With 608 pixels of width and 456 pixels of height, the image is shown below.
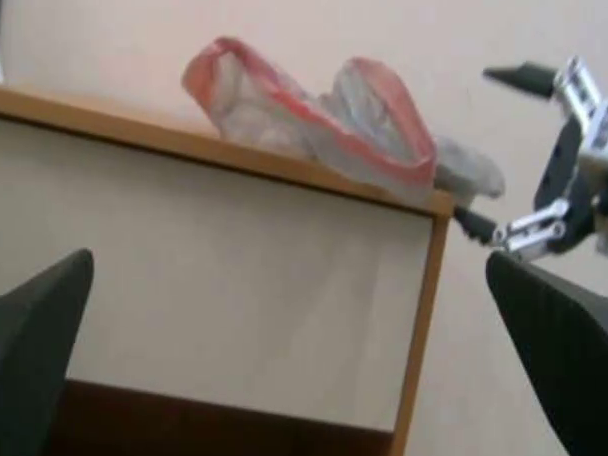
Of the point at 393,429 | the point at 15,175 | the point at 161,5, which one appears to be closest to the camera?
the point at 15,175

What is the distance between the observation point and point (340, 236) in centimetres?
38.9

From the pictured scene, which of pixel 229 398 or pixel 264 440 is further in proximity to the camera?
pixel 264 440

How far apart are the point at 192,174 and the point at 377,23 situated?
1.475 feet

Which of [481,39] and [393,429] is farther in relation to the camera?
[481,39]

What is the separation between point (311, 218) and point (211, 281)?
0.086m

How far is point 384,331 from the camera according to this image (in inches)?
16.22

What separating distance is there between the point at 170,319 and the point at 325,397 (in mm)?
138

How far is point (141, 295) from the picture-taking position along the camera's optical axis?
14.36 inches

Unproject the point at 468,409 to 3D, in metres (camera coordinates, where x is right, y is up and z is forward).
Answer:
(0.266, -0.224, 0.824)

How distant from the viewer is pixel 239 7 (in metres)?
0.679

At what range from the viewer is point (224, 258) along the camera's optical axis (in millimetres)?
373

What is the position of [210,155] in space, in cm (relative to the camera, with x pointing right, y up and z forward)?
(-6.7, 3.9, 34.6)

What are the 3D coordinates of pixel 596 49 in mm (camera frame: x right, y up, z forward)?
(433, 199, 789)

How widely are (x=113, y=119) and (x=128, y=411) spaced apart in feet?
1.509

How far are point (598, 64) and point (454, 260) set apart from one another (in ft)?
0.998

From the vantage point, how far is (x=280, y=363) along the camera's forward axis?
0.396 meters

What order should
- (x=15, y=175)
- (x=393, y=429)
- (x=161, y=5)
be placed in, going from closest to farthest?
1. (x=15, y=175)
2. (x=393, y=429)
3. (x=161, y=5)

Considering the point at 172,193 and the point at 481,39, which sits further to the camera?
the point at 481,39

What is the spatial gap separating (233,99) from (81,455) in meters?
0.499

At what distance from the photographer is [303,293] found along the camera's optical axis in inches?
15.39

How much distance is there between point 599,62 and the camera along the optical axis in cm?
79.3

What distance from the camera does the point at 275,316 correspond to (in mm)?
389
